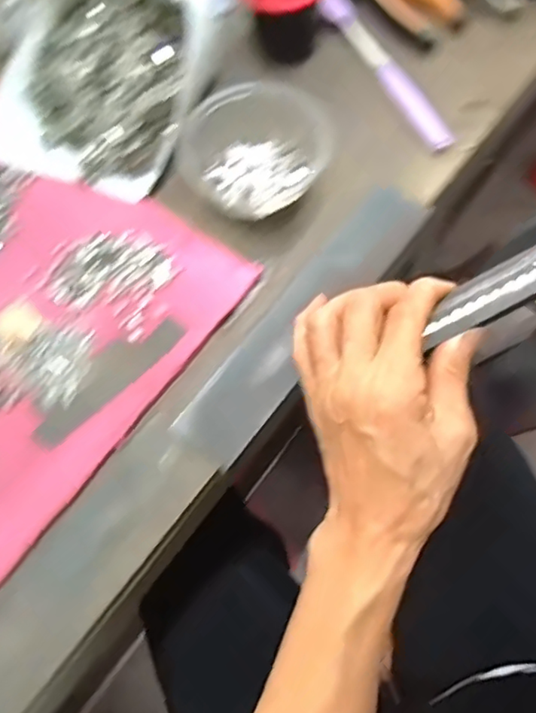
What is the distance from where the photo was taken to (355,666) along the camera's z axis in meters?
0.268

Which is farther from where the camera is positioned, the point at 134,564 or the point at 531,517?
the point at 531,517

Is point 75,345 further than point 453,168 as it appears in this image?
No

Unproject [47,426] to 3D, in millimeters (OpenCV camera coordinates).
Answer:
(-147, 46, 383)

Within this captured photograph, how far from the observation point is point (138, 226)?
0.433 m

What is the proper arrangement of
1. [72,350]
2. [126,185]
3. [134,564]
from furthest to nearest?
[126,185]
[72,350]
[134,564]

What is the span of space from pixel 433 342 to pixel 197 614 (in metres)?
0.385

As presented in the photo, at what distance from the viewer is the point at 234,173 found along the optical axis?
442 mm

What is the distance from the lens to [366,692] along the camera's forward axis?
0.895 feet

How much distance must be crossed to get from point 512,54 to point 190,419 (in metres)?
0.411

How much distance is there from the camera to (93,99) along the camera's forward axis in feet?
1.465

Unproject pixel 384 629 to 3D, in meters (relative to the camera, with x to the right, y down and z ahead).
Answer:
(0.054, 0.127, 0.271)

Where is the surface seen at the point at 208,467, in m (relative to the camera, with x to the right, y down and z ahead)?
(-0.039, 0.073, 0.379)

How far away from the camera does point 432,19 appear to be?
0.493m

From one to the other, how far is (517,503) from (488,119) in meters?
0.345

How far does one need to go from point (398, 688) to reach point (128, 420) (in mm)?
372

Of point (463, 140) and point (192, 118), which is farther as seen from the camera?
point (463, 140)

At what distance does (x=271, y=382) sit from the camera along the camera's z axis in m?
0.385

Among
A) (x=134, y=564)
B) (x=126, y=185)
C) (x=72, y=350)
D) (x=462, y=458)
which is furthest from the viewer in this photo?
(x=126, y=185)

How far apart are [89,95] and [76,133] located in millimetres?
32

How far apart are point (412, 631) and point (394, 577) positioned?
0.324 metres

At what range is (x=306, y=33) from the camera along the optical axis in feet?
1.640

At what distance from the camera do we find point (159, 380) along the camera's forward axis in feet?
1.304
